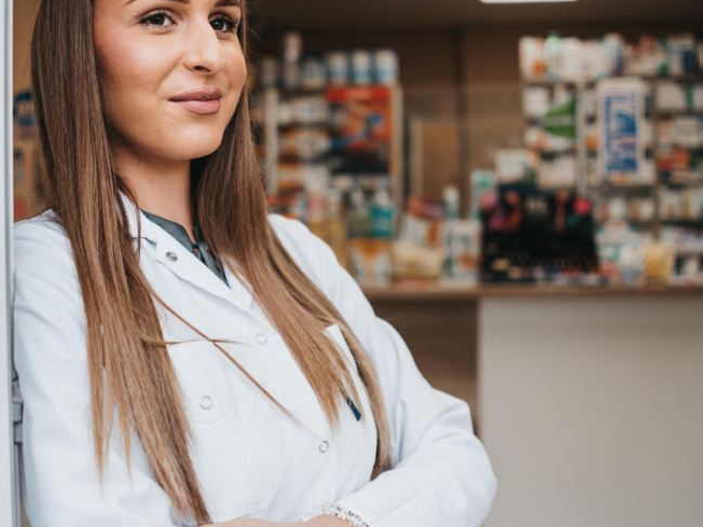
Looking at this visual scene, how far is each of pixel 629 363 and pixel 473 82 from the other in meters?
4.75

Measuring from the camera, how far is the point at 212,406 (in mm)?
808

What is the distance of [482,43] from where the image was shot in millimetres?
7172

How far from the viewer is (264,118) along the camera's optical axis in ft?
18.1

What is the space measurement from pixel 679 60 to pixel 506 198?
8.98 ft

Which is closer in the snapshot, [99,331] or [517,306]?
[99,331]

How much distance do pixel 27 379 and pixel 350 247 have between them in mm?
3041

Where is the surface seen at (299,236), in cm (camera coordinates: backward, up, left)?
(-118, 4, 8)

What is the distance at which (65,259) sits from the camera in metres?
0.80

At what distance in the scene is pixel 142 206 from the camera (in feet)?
3.12

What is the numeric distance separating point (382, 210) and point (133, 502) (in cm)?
312

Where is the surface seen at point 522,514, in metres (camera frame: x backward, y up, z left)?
(-2.82, -0.87, -0.59)

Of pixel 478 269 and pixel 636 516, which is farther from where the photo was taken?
pixel 478 269

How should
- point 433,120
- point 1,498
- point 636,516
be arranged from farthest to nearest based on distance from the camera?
point 433,120
point 636,516
point 1,498

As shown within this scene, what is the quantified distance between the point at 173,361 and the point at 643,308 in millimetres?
2405

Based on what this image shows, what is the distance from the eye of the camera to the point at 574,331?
2892 mm

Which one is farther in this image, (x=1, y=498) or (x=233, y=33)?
(x=233, y=33)

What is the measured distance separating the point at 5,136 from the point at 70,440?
0.27 meters

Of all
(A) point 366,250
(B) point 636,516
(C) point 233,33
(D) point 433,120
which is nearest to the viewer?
(C) point 233,33

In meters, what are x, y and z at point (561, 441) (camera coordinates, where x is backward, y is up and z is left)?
(-2.85, -0.62, -0.73)

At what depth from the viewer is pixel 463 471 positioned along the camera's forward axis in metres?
0.97

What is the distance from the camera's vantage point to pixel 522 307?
2910 mm

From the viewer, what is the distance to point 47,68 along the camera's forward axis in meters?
0.86
